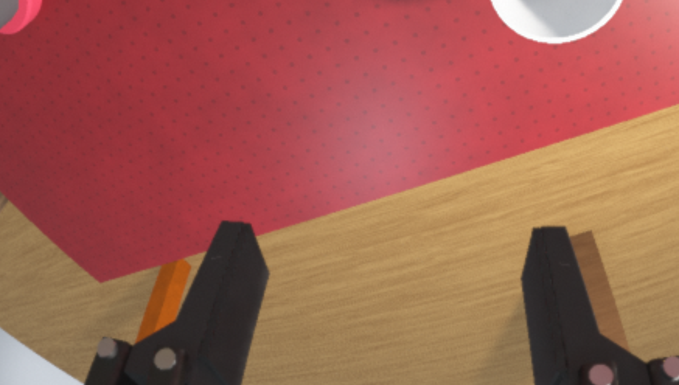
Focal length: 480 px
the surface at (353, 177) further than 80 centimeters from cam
nope

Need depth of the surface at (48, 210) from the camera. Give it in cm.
Close to 57.4 centimeters.

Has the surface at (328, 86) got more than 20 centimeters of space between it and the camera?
yep

